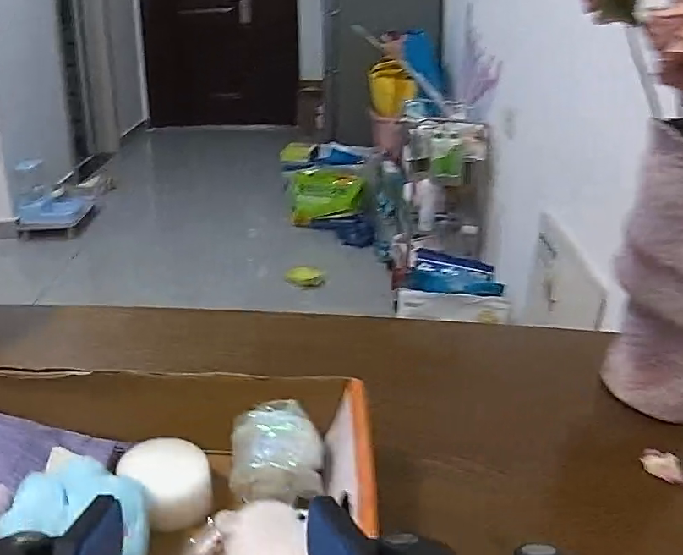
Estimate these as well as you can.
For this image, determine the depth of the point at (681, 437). Its depth is about 472 mm.
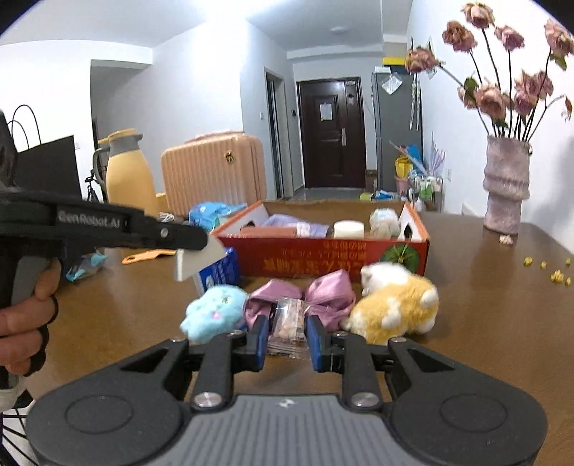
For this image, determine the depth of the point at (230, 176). Its depth is about 676 mm.
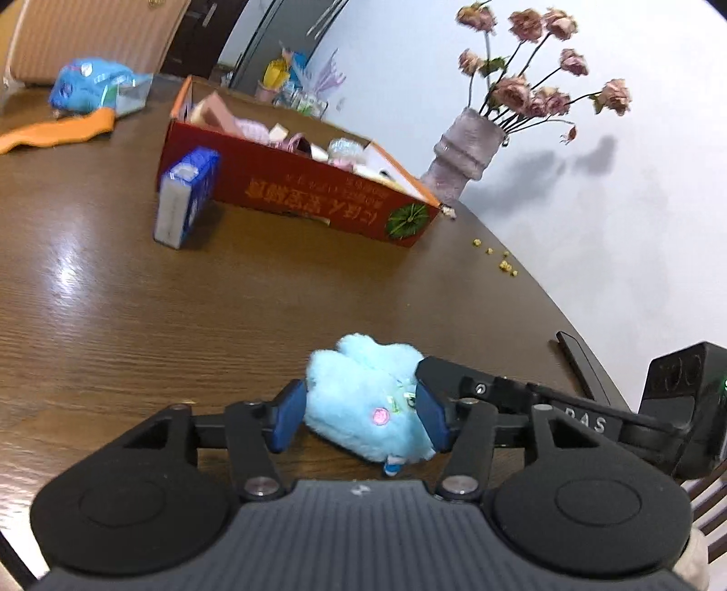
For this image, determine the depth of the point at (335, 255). Its depth is about 325 mm.
